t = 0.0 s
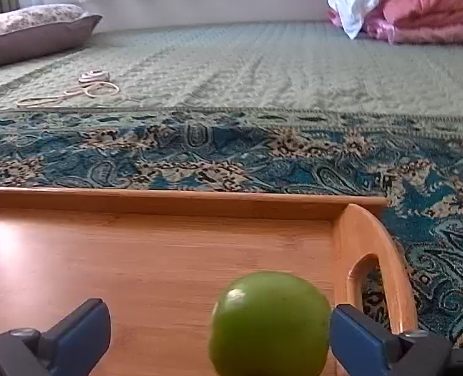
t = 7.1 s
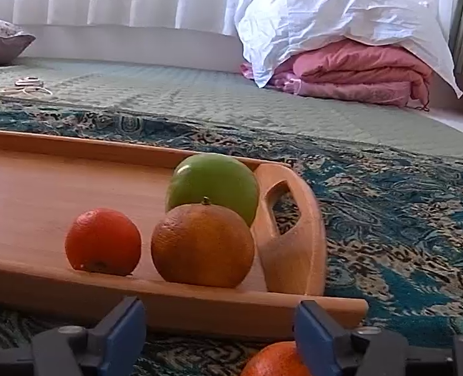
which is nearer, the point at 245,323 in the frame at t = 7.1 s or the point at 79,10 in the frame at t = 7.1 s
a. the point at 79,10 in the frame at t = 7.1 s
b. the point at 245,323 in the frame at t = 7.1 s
b
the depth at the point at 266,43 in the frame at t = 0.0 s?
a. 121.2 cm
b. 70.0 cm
a
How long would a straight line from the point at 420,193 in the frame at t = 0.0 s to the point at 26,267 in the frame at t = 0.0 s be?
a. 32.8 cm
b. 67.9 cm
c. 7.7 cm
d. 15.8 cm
a
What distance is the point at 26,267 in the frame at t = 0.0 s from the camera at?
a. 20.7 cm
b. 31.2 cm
b
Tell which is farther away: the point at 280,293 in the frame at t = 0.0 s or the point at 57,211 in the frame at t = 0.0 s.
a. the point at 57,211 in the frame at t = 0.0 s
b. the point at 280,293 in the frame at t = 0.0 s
a
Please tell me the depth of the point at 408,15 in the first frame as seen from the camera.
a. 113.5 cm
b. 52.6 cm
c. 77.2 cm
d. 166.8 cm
a
